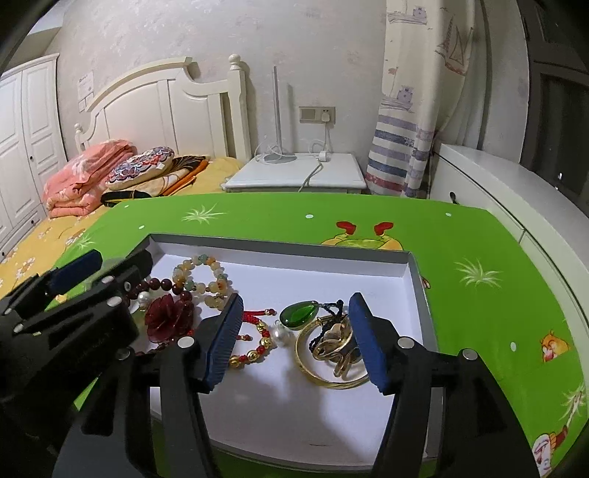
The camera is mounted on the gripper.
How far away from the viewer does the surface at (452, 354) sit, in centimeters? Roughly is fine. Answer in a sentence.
The estimated depth of the surface at (452, 354) from the camera is 13 cm.

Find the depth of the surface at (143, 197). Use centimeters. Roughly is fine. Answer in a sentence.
The distance between the lens and the surface at (143, 197) is 72 cm.

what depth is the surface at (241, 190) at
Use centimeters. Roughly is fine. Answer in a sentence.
The surface at (241, 190) appears at a camera distance of 82 cm.

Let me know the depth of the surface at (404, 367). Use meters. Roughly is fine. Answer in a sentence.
Seen from the camera, the surface at (404, 367) lies at a depth of 0.06 m.

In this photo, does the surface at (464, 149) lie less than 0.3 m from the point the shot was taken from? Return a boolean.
False

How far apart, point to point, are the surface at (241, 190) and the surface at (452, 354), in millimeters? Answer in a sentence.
A string stretched from the surface at (241, 190) to the surface at (452, 354) would measure 814 mm.

